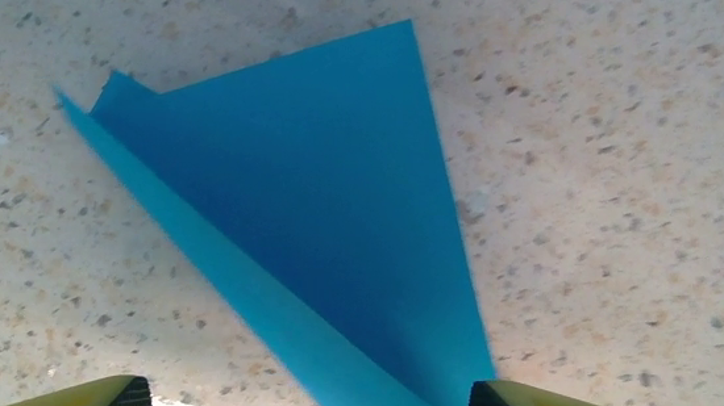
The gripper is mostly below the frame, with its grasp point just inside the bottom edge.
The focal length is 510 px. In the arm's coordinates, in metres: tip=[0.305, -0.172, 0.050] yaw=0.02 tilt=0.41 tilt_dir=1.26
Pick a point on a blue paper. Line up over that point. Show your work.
Blue paper: pixel (292, 170)
Spot straight below the gripper: (290, 337)
Error right in the image: about 0.001 m
Error up in the image: about 0.042 m
Image right, in the arm's axes = (cos(yaw), sin(yaw)) = (cos(0.02), sin(0.02)) = (1.000, 0.020)
Image up, in the arm's axes = (-sin(yaw), cos(yaw)) = (-0.020, 1.000)
Move = error right * image right + error up * image up = 0.001 * (1.000, 0.020) + 0.042 * (-0.020, 1.000) = (0.000, 0.042) m
Goal = tip + move = (0.305, -0.172) + (0.000, 0.042) = (0.305, -0.130) m
Length of the move = sqrt(0.000^2 + 0.042^2) = 0.042 m
Lined up before the move (within 0.02 m)? 0.042 >= 0.02, so no
